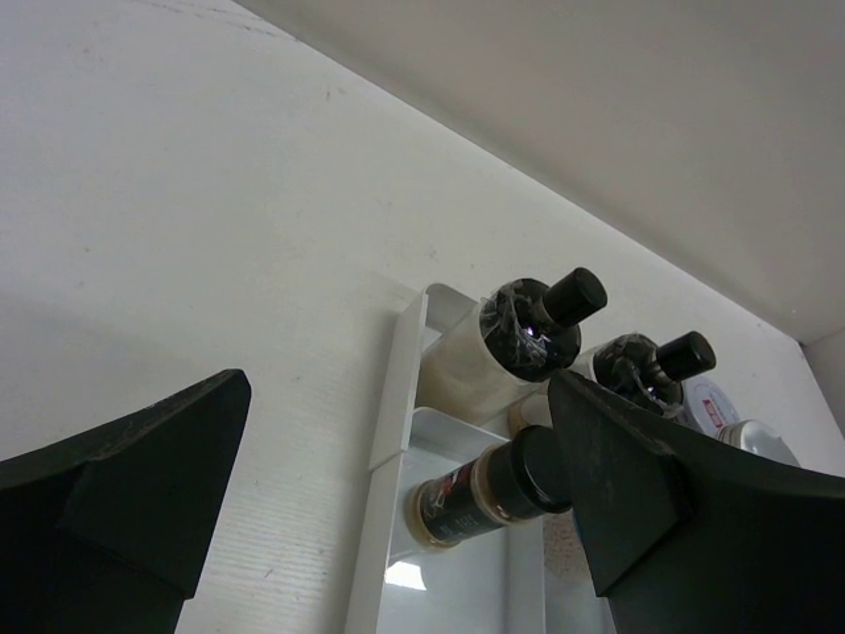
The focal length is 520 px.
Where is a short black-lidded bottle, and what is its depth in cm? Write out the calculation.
Position in the image: (520, 336)
Edges: (479, 302), (538, 385)
Apparent size = sqrt((538 - 479)^2 + (385 - 302)^2) = 102 px
Real size ≈ 5.7 cm
Depth = focal length * real size / apparent size = 520 * 5.7 / 102 = 29.1 cm
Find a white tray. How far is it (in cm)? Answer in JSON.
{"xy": [482, 584], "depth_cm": 30.5}
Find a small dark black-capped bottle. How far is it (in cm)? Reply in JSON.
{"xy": [515, 482], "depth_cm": 22.8}
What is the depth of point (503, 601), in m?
0.306
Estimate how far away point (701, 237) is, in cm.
70.0
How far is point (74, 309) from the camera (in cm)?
27.1
